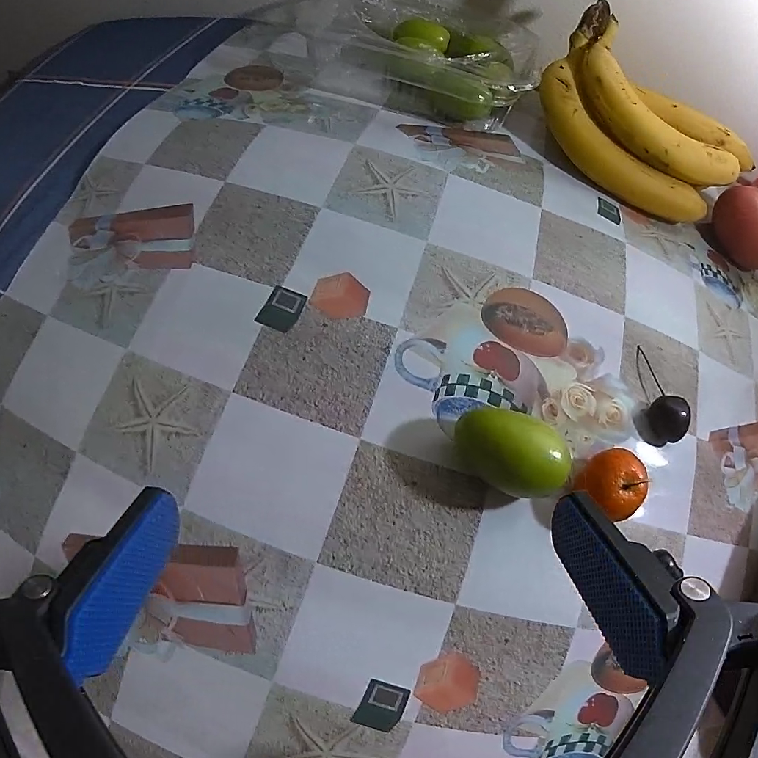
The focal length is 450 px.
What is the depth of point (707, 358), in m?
0.243
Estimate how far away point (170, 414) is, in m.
0.209
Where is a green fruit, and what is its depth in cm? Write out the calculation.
Location: (512, 452)
Endpoints: (499, 489), (526, 414)
Size in the image = sqrt((526 - 499)^2 + (489 - 414)^2) = 80 px
Real size ≈ 3.5 cm
Depth = focal length * real size / size in the image = 450 * 3.5 / 80 = 19.7 cm
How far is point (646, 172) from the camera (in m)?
0.270
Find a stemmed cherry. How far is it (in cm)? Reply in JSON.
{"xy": [668, 419], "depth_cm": 20.9}
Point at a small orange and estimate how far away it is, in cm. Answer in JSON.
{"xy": [616, 481], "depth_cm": 18.1}
